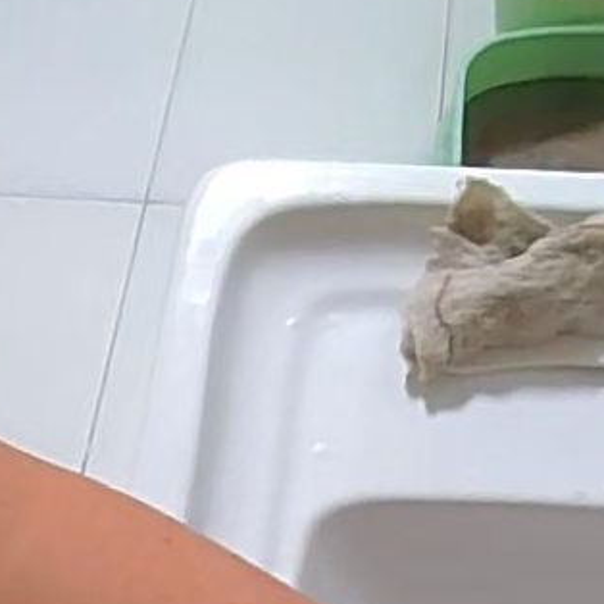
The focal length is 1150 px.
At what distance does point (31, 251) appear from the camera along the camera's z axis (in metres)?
1.68

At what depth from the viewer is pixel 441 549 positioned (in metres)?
0.50

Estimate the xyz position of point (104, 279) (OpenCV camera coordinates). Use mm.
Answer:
(-279, -31, 1670)

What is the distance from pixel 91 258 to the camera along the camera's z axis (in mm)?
1660

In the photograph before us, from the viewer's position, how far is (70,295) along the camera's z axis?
1.68m

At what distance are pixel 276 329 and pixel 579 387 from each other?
0.473 feet

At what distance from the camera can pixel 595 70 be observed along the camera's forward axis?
1.52 meters

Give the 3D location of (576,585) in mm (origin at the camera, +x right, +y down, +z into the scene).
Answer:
(118, 123, 489)

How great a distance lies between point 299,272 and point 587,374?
0.15 m

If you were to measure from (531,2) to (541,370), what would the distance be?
1.05 meters

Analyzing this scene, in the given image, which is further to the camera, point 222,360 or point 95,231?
point 95,231

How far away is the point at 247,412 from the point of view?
52.7 cm

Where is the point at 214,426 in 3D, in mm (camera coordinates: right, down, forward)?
(-40, 56, 528)

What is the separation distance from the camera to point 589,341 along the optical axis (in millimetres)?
520

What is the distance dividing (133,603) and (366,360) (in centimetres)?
26.9

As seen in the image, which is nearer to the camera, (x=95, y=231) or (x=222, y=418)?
(x=222, y=418)

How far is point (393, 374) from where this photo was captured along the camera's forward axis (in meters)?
0.53

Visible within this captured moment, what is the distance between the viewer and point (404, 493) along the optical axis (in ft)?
1.68

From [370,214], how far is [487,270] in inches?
2.60

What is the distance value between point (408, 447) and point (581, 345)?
9.2cm

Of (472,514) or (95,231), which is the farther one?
(95,231)
